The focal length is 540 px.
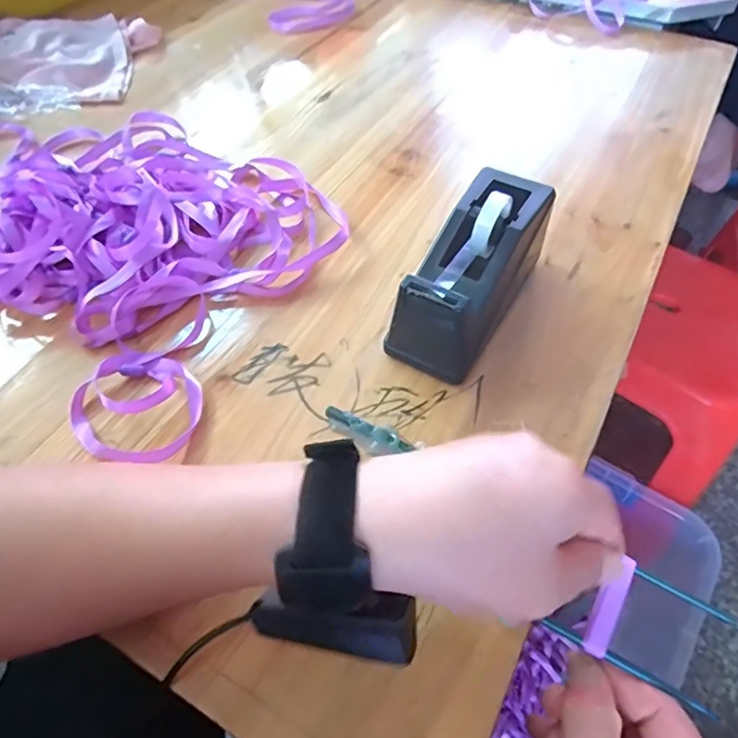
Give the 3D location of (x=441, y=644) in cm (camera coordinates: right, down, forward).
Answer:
(3.6, 13.6, 26.9)

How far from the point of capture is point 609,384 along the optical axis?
364 mm

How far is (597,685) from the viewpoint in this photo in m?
0.253

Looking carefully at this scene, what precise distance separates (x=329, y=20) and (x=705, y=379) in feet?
2.259

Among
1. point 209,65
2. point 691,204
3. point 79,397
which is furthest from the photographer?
point 691,204

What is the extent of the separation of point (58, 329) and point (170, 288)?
9.2 cm

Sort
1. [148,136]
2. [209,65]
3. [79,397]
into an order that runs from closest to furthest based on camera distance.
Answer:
[79,397] < [148,136] < [209,65]

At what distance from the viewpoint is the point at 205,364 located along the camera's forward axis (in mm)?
378

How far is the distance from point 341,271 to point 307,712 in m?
0.295

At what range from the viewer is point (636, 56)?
2.134 feet

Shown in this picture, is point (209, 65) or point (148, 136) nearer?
point (148, 136)

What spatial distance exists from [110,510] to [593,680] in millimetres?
230

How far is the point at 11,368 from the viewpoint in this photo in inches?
18.58

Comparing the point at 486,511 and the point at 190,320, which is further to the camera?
the point at 190,320

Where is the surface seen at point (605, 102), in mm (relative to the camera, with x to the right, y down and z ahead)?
(258, -291, 583)

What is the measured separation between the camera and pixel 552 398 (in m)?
0.356

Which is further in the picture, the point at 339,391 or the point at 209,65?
the point at 209,65

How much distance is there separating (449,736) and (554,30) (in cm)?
79.2

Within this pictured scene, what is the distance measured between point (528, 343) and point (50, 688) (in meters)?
0.479

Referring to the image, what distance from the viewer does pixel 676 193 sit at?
0.485 m

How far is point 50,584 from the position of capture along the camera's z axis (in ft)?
0.753

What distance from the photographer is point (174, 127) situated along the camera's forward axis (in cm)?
54.7

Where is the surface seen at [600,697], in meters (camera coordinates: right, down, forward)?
(0.106, 0.149, 0.247)
